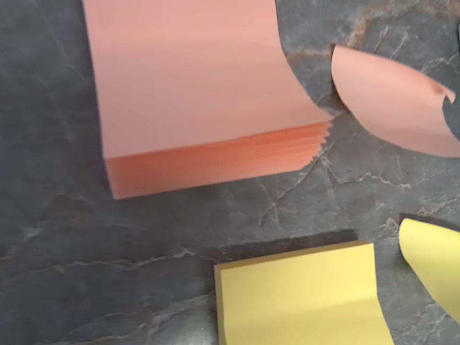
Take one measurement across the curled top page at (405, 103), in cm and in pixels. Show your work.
Real span ≈ 4.2 cm
Endpoints: (390, 142), (419, 71)
Span in pixels = √((419 − 390)² + (142 − 71)²) = 77 px
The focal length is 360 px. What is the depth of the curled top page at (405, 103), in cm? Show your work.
Distance = focal length × real span ÷ span in pixels = 360 × 4.2 ÷ 77 = 19.6 cm
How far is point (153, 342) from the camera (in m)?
0.141
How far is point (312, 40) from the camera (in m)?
0.174
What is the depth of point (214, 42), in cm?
14.5
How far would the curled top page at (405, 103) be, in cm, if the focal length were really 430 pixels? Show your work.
Distance = focal length × real span ÷ span in pixels = 430 × 4.2 ÷ 77 = 23.5 cm
